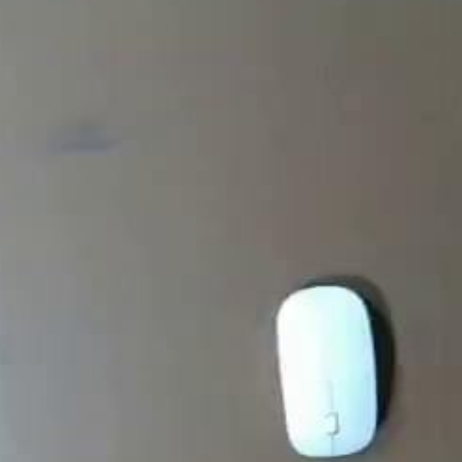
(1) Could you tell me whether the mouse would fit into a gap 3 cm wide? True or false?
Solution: False
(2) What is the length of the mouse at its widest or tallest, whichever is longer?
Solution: 11.4 cm
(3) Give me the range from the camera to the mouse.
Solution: 45.2 cm
